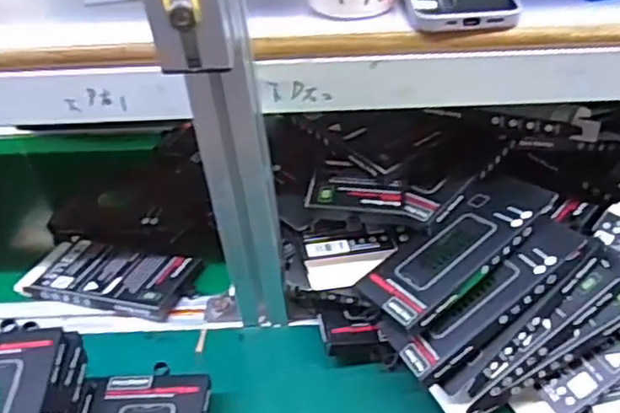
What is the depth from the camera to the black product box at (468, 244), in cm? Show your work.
Edges: (382, 312), (535, 185)
Physical size across the line of sight ≈ 15.4 cm
Size in pixels = √((535 - 382)² + (312 - 185)²) = 199 px
Focal length ≈ 650 px
Distance = focal length × physical size / size in pixels = 650 × 15.4 / 199 = 50.3 cm
